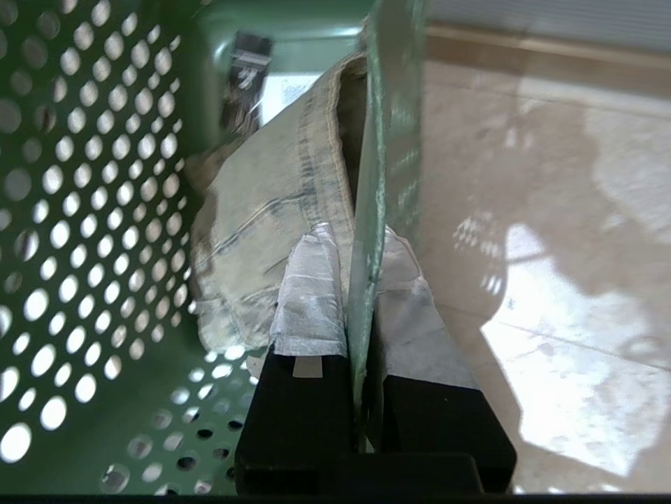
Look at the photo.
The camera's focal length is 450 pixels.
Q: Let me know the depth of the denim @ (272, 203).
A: about 24.8 cm
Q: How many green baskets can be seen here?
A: There is one green basket.
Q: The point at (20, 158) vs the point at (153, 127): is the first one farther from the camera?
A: no
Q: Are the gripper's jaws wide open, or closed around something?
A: The jaws are closed around the basket's green side.
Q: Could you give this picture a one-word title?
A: Laundry
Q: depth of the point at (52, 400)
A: about 23.2 cm
